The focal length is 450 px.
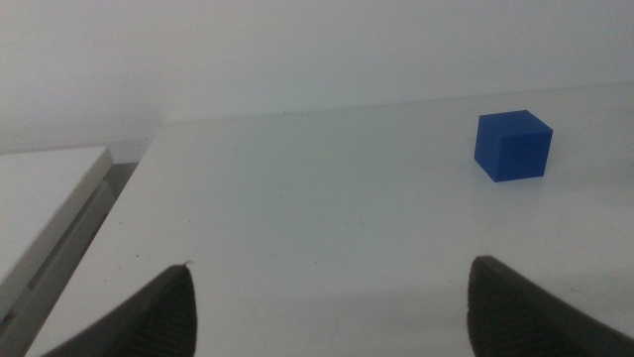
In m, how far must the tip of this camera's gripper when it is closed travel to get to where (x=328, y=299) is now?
0.215

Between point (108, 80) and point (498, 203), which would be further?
point (108, 80)

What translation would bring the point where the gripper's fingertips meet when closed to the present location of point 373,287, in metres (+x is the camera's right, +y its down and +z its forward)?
(0.039, 0.050, 0.215)

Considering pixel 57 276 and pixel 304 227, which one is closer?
pixel 304 227

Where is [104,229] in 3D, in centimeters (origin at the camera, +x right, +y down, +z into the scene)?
(-19.8, 4.7, 42.1)

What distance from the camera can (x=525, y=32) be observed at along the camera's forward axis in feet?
1.876

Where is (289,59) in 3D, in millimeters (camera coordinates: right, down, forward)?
(-34, -151, 572)

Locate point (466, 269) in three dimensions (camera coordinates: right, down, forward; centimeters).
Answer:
(11.4, 6.9, 34.3)

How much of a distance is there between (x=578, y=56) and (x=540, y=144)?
0.259m

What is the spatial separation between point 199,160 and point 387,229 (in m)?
0.246

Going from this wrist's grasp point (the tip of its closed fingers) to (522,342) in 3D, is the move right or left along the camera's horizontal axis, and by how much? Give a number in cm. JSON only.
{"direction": "right", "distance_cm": 3.7}

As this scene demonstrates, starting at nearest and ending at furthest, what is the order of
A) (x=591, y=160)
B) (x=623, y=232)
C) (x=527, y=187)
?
(x=623, y=232)
(x=527, y=187)
(x=591, y=160)

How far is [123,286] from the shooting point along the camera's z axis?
0.356 m

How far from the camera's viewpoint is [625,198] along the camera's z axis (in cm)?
40.1

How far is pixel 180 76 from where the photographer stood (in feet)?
1.902

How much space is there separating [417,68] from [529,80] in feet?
0.512

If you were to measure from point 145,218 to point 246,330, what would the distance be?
179 mm

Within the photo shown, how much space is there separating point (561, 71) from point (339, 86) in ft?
0.976

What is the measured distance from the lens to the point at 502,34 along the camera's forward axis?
572 millimetres

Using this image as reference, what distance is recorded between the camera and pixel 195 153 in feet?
1.757

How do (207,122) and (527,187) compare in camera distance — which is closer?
(527,187)

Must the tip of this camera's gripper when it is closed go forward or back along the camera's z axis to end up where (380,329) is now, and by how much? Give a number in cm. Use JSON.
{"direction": "forward", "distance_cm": 18.2}

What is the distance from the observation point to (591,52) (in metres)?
0.591

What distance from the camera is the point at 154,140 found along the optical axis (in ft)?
1.880

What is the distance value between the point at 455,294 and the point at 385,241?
0.242 ft

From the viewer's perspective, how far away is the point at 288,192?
1.471 ft

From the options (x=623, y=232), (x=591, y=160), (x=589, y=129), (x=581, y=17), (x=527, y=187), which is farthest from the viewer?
(x=581, y=17)
